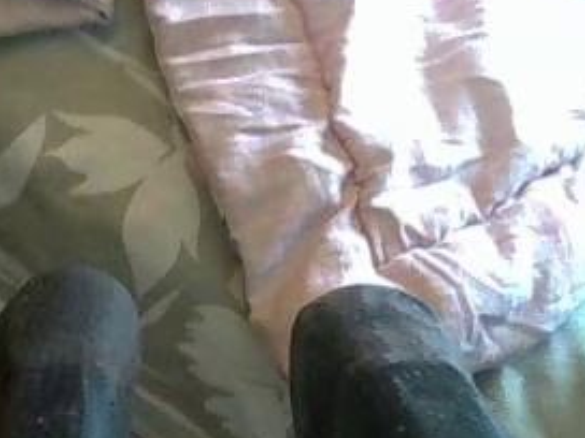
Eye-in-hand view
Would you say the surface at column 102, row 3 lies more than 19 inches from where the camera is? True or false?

False.

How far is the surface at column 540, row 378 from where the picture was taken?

It's roughly 0.309 metres from the lens.

